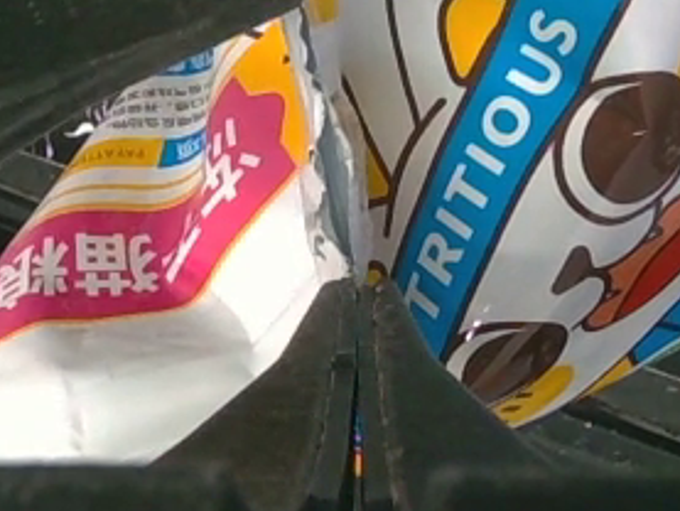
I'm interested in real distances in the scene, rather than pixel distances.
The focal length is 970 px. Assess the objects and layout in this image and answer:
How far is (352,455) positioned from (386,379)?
15 mm

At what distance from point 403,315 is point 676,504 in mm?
94

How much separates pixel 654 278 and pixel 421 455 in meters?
0.102

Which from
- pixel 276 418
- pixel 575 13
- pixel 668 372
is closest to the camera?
pixel 276 418

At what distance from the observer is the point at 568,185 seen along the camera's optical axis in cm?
14.4

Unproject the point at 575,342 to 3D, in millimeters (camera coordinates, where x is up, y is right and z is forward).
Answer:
(-16, 43, 175)

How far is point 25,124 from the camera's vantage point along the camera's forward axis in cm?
10.5

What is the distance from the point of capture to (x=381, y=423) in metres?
0.090

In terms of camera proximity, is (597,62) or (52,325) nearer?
(597,62)

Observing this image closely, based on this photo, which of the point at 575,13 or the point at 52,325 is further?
the point at 52,325

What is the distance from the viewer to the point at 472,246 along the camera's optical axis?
0.150 metres

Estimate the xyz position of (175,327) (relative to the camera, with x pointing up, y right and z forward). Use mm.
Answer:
(-13, -30, 178)

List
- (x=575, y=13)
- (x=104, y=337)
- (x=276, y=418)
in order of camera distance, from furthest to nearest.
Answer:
(x=104, y=337)
(x=575, y=13)
(x=276, y=418)

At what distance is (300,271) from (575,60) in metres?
0.060

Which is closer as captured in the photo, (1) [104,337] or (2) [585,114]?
(2) [585,114]

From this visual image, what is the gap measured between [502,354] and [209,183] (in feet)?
0.219

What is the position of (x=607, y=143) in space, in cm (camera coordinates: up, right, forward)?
(1.7, 4.0, 14.2)

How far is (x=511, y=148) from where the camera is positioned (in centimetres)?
13.9

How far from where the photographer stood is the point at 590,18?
12.9 centimetres

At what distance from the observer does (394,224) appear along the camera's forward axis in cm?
14.7

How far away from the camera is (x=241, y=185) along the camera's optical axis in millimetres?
182

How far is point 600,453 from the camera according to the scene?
421mm
